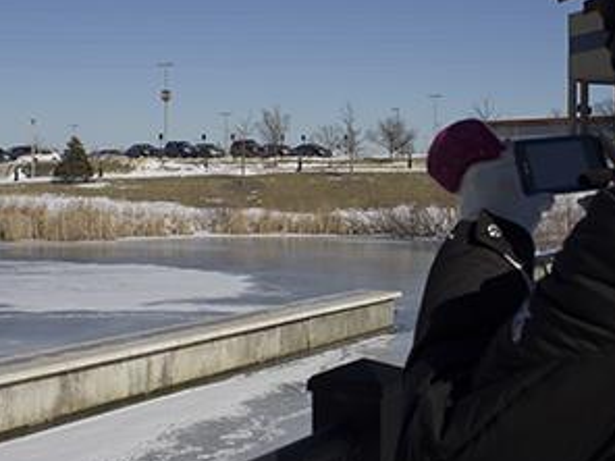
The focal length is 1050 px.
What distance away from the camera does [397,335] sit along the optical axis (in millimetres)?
12203

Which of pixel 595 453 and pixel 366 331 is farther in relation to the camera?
pixel 366 331

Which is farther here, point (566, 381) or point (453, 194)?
point (453, 194)

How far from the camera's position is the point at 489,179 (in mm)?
1592

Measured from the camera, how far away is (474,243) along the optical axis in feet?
4.87

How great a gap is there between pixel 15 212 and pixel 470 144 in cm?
2679

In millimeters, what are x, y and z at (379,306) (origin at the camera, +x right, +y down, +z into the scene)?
(848, 894, 12419)

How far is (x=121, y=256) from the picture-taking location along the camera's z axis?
71.4 feet

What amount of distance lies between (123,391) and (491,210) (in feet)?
26.0

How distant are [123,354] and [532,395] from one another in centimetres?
813

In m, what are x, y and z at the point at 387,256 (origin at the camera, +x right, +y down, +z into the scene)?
(1.65, 0.54, 21.69)

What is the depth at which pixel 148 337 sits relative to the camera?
31.3 ft

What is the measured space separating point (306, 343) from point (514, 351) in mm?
10177

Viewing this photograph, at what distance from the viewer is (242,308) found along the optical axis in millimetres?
13557

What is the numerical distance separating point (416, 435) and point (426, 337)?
0.49ft

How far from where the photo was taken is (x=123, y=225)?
93.2 feet

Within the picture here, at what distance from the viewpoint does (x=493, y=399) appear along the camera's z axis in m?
1.22

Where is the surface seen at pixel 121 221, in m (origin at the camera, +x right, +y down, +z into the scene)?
(-4.93, -0.26, 28.74)

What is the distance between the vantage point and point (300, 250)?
2325cm

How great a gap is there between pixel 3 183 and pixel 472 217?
171 ft

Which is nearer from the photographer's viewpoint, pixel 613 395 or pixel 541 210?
pixel 613 395

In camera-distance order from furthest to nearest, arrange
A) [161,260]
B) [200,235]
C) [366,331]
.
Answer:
1. [200,235]
2. [161,260]
3. [366,331]

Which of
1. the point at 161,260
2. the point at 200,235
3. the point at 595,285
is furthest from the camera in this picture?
the point at 200,235
